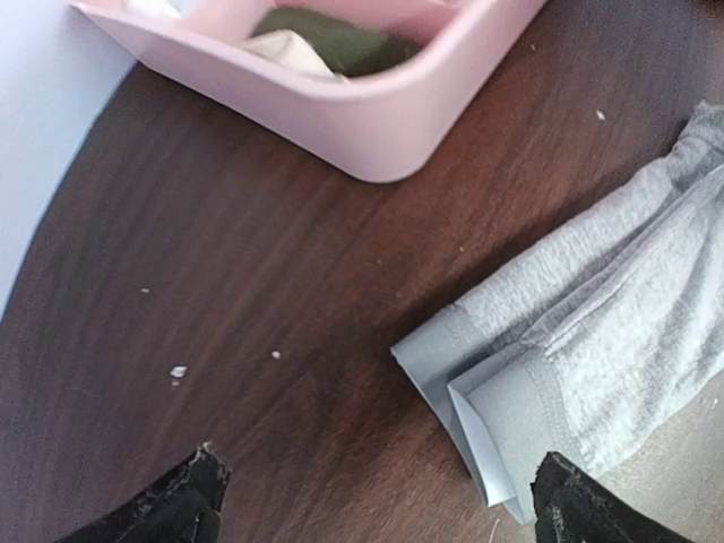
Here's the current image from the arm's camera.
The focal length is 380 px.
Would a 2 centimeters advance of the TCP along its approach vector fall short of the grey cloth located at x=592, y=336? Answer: Yes
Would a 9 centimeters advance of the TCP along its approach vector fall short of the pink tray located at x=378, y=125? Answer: No
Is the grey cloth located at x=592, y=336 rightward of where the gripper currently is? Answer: Yes
